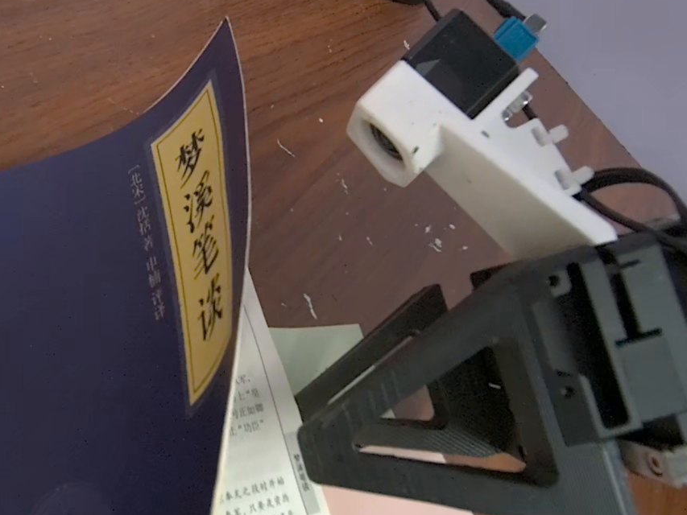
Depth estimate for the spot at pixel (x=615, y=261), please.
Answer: 16.6 cm
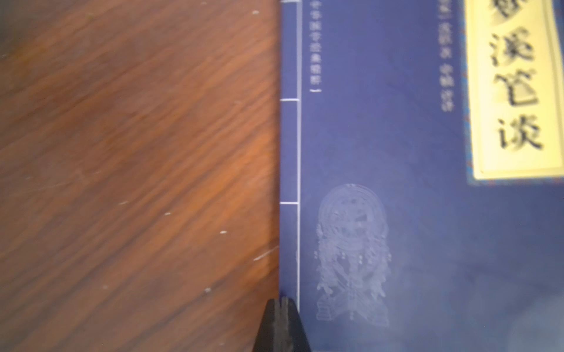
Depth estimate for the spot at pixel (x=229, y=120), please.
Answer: 10.5 cm
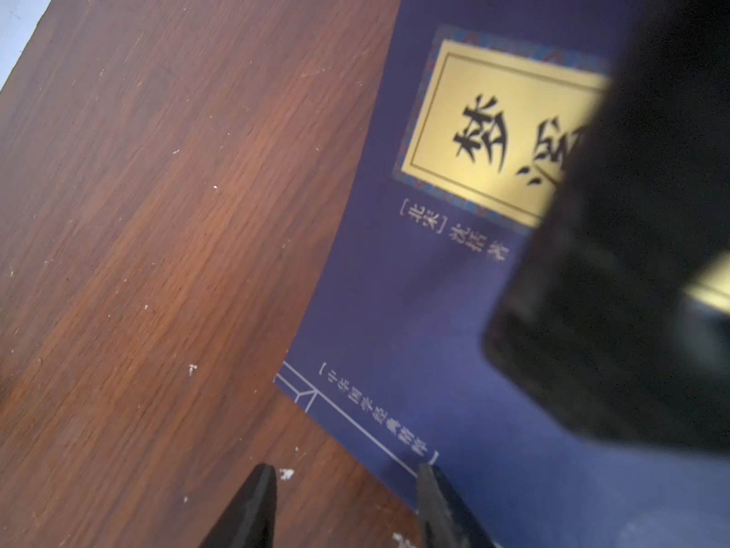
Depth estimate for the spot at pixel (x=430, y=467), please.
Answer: 8.7 cm
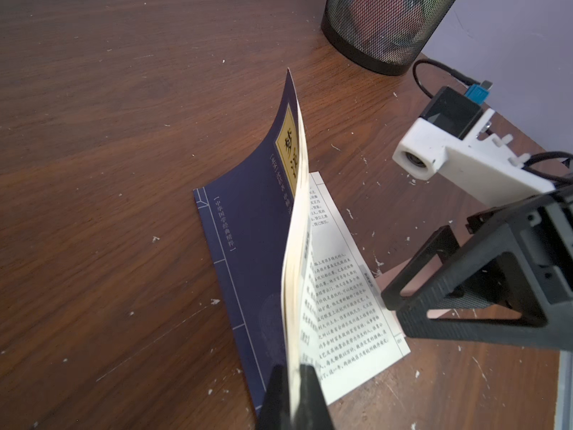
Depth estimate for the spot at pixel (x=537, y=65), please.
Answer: 46.1 cm
